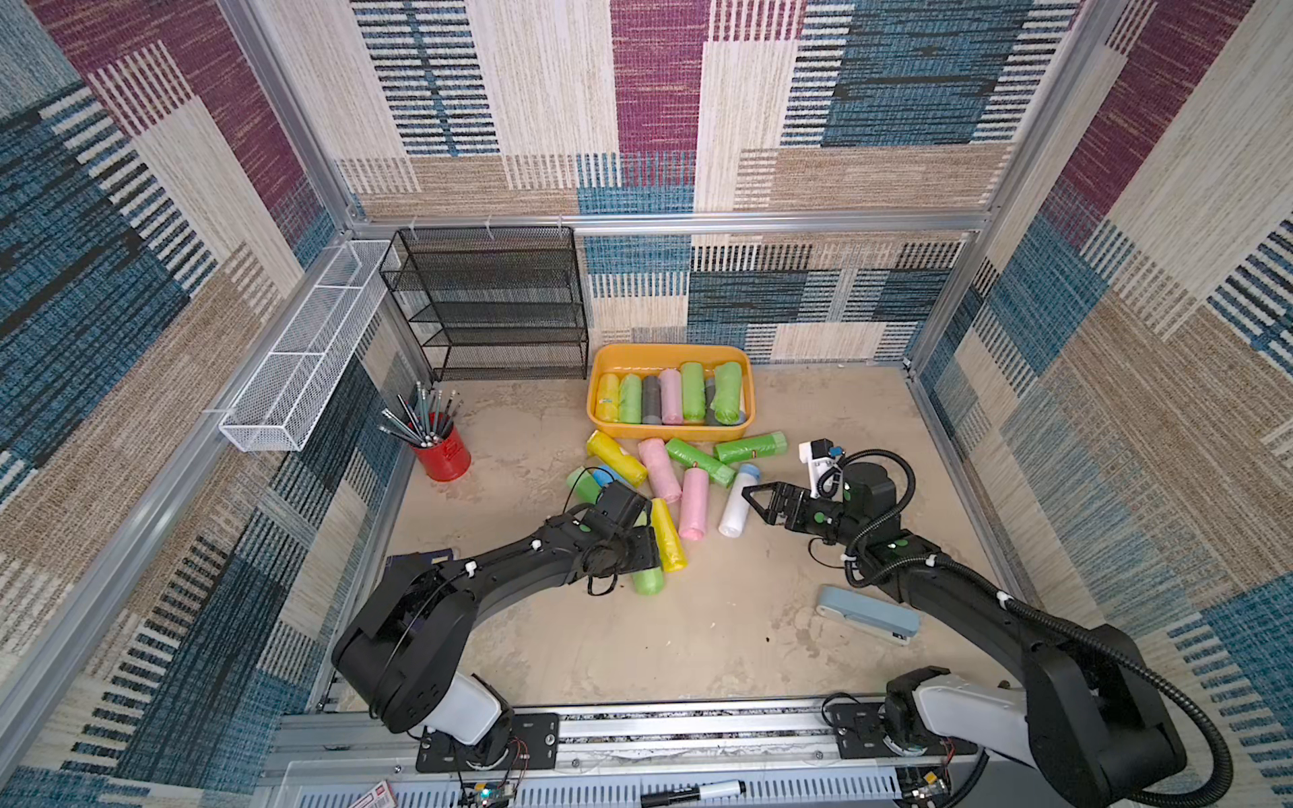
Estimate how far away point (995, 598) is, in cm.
52.3
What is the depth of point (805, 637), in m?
0.85
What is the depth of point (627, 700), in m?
0.79
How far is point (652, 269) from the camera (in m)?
1.06
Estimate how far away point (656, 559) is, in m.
0.81
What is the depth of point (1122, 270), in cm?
70.9
